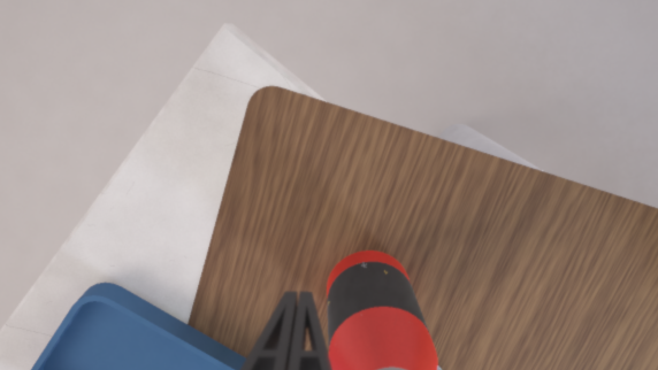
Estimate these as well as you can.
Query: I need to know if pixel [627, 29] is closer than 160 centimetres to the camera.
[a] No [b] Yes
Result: [b]
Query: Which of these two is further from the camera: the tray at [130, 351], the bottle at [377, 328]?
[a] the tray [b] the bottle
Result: [a]
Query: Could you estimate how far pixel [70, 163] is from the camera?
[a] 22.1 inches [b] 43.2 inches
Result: [b]
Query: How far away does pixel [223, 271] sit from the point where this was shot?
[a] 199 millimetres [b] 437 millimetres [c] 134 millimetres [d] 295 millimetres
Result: [d]
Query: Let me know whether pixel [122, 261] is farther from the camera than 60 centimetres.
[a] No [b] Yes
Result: [a]
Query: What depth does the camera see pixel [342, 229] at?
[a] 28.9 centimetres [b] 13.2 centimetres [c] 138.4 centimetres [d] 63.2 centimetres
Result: [a]
